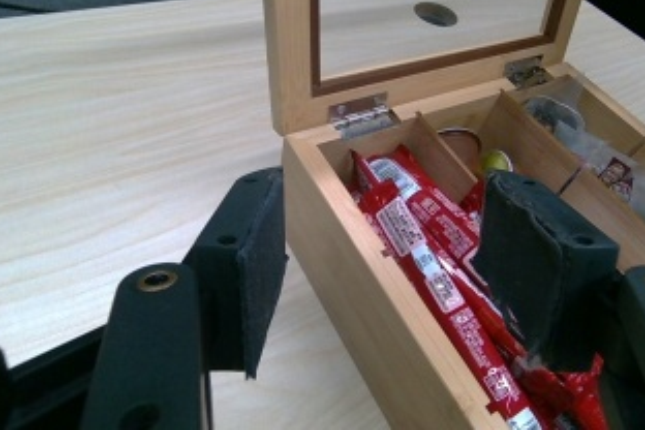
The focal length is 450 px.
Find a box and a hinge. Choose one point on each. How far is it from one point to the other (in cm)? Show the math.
Box: at (428, 85), depth ≈ 26.5 cm
Hinge: at (360, 114), depth ≈ 24.7 cm
Offset across the image ≈ 4.5 cm
Depth offset = 26.5 − 24.7 = 1.8 cm
Total distance = √(offset across the image² + depth offset²) = √(4.5² + 1.8²) = 4.8 cm
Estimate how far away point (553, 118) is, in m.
0.298
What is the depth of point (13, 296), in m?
0.223
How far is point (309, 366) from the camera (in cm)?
22.9
